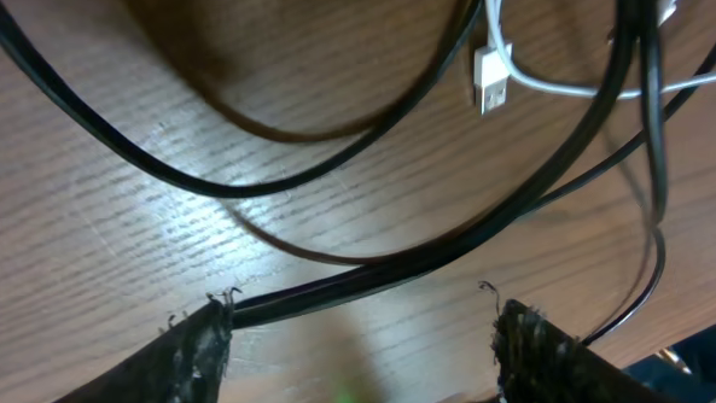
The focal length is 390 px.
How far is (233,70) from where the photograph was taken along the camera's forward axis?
13.0cm

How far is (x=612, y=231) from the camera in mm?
242

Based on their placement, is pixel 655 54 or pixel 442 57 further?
pixel 655 54

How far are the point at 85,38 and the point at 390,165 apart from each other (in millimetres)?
114

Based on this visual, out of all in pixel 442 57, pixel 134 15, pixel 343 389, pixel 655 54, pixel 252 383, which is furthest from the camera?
pixel 343 389

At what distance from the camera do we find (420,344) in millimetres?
246

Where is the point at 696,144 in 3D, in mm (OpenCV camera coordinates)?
(193, -33, 223)

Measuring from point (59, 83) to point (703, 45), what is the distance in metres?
0.266

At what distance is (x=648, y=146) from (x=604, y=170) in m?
0.028

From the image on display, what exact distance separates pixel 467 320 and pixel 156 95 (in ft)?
0.694

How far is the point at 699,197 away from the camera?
25.2cm

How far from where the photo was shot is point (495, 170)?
18.8cm

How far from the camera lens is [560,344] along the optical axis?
0.078 meters

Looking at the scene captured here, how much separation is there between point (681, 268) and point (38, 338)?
1.324 feet

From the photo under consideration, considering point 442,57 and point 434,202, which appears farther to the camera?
point 434,202

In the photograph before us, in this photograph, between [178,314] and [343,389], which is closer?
[178,314]

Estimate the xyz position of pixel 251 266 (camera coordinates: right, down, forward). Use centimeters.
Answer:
(-4.7, 2.9, 17.4)

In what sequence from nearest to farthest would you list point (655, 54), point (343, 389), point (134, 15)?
point (134, 15), point (655, 54), point (343, 389)

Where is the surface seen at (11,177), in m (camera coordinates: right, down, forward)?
(-0.114, -0.008, 0.127)

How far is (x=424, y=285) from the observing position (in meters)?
0.216

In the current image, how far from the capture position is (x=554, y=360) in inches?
3.01

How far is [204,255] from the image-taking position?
16.4cm

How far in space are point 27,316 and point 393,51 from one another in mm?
177
